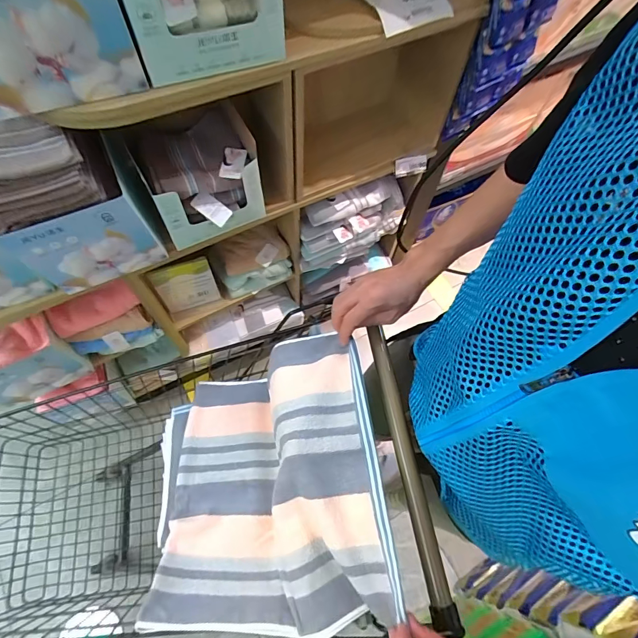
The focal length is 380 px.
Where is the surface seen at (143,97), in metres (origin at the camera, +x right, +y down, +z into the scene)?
(-0.245, -0.308, 0.534)

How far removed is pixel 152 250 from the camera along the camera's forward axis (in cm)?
74.1

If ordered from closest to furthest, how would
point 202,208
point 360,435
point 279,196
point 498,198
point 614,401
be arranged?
1. point 614,401
2. point 498,198
3. point 360,435
4. point 202,208
5. point 279,196

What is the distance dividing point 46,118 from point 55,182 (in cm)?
8.2

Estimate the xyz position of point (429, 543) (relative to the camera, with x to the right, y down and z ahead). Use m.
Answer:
(0.140, 0.284, 0.478)

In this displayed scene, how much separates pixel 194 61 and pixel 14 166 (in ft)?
0.912

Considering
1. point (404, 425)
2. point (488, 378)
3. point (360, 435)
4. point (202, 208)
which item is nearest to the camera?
point (488, 378)

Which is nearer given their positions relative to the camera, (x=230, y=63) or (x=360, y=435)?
(x=360, y=435)

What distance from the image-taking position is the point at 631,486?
235 mm

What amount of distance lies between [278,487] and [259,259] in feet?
2.307

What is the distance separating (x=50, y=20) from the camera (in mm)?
443

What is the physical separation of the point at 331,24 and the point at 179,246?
18.93 inches

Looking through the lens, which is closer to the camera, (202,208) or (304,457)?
(304,457)

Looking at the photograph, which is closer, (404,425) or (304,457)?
(304,457)

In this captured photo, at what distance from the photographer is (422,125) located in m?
1.045

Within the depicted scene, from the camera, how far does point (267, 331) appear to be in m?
1.299

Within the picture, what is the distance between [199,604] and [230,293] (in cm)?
75.0

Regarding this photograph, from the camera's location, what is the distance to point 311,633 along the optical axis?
452 mm

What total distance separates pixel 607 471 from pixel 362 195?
2.803 ft

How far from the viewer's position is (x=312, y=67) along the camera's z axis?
24.31 inches

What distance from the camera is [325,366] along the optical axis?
0.560 m

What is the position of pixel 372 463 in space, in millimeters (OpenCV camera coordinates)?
(68, 185, 483)

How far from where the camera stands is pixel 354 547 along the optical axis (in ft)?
1.472
